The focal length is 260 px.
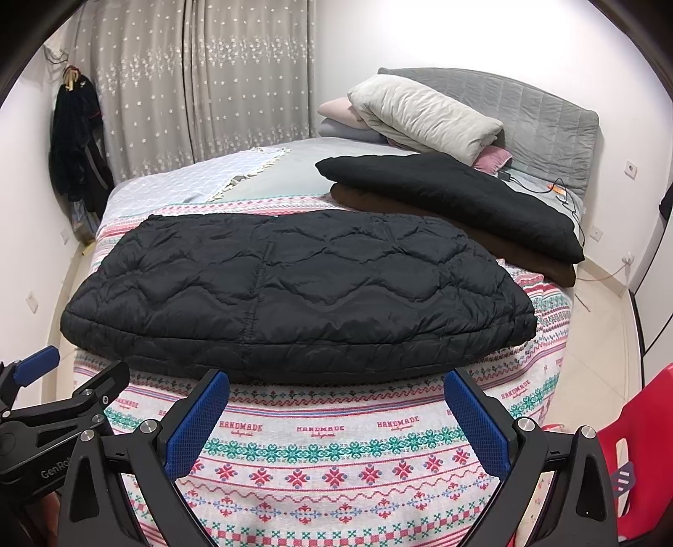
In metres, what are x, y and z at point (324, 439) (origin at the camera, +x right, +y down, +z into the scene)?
(-0.011, 0.119, 0.191)

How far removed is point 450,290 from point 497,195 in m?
0.41

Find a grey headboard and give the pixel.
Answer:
(547, 126)

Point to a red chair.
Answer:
(639,433)

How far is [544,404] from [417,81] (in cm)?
223.1

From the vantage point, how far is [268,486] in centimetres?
15.5

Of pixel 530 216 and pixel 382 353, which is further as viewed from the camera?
pixel 530 216

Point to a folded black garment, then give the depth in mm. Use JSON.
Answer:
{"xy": [454, 197], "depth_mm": 468}

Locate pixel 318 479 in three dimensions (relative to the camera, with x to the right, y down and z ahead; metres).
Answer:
(-0.016, 0.142, 0.163)

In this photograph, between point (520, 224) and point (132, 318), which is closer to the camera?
point (132, 318)

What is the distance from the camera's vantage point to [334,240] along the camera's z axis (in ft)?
1.05

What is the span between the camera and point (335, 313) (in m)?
0.22

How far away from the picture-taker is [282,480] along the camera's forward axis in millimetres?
160

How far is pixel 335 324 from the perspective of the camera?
0.21 metres

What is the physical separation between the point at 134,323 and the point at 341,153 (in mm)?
1259

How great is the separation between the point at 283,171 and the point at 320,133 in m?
1.22

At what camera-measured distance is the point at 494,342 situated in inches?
8.71

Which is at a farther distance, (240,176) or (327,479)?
(240,176)

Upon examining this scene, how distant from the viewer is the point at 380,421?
0.21m

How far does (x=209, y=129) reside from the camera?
1846mm
